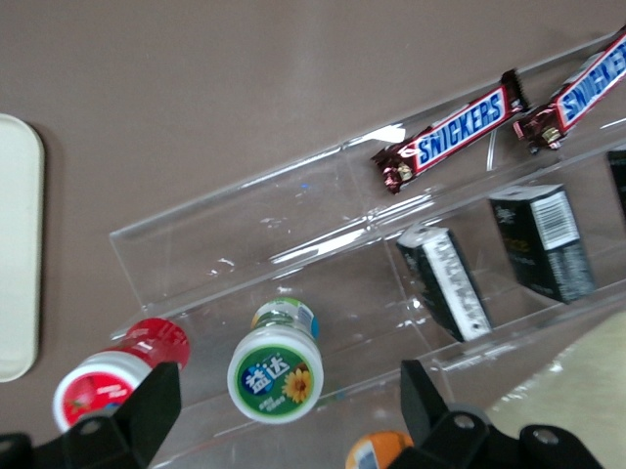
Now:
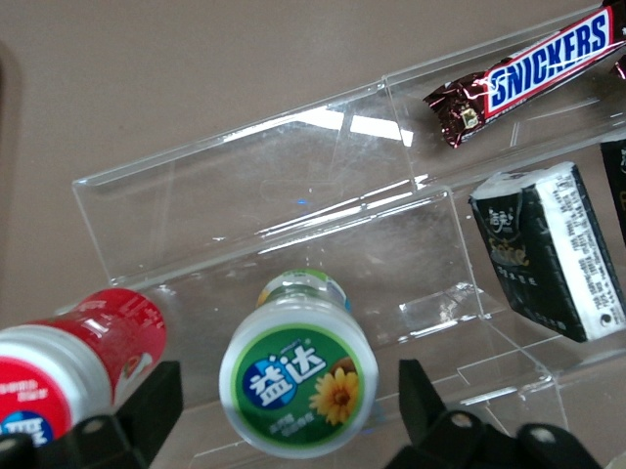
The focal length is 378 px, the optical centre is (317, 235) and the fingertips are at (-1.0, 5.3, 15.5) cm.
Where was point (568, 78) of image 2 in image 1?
[475, 141]
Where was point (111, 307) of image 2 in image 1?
[152, 333]
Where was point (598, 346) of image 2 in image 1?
[474, 343]
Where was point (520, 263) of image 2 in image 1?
[425, 291]
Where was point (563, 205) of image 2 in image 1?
[442, 256]
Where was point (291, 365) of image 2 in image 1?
[269, 368]
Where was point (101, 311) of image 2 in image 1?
[146, 336]
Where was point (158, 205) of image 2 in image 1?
[173, 245]
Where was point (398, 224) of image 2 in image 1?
[350, 259]
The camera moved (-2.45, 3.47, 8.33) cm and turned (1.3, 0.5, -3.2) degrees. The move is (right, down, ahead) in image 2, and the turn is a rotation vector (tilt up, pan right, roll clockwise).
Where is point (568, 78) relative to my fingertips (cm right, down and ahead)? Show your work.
In image 1: (475, 141)
Lens distortion: small
Corrected for the turn = (475, 141) rotated by (-1.3, -0.5, 3.2) degrees = (475, 159)
Shift in x = 475 − 568 = -93 px
Pixels from centre = 475 − 317 = 158 px
Depth = (focal length × move right − pixels from centre × move ahead) / shift = (378 × (-2.45) − 158 × 8.33) / (-93) = (-926.1 − 1316.14) / (-93) = -2242.24 / (-93) = 24.1 cm
Right of the camera ≈ 16.2 cm
Down from the camera ≈ -10.2 cm
Offset = (right, down, depth) − fingertips = (16.2, -10.2, 24.1) − (-1.0, 5.3, 15.5) = (17.2, -15.5, 8.6) cm
If I closed now, would that point be between the fingertips? no
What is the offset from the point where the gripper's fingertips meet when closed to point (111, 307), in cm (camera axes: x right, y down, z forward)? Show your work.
In image 1: (152, 333)
Lens distortion: small
Corrected for the turn = (152, 333) rotated by (-1.3, -0.5, 3.2) degrees = (142, 333)
Shift in x = 142 − 111 = 31 px
Pixels from centre = 142 − 317 = -175 px
Depth = (focal length × move right − pixels from centre × move ahead) / shift = (378 × (-2.45) − (-175) × 8.33) / 31 = (-926.1 − (-1457.75)) / 31 = 531.65 / 31 = 17.1 cm
Right of the camera = (x − centre x) × depth / focal length = (111 − 317) × 17.1 / 378 = -9.3 cm
Down from the camera = (y − centre y) × depth / focal length = (307 − 235) × 17.1 / 378 = 3.3 cm
Offset = (right, down, depth) − fingertips = (-9.3, 3.3, 17.1) − (-1.0, 5.3, 15.5) = (-8.3, -2.0, 1.6) cm
If I closed now, would that point be between the fingertips? no
